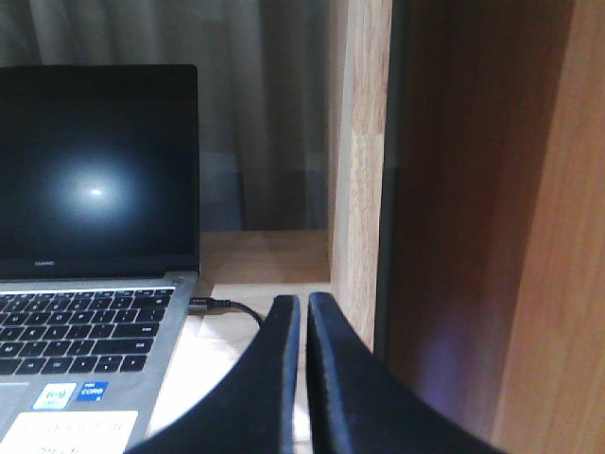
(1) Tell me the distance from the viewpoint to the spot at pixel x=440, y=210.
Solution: 0.560 meters
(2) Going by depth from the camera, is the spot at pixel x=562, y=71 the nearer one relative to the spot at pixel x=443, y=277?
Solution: Yep
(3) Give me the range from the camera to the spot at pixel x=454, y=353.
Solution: 0.499 meters
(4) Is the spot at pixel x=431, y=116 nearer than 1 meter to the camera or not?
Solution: Yep
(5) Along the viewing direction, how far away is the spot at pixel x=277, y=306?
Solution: 0.105 meters
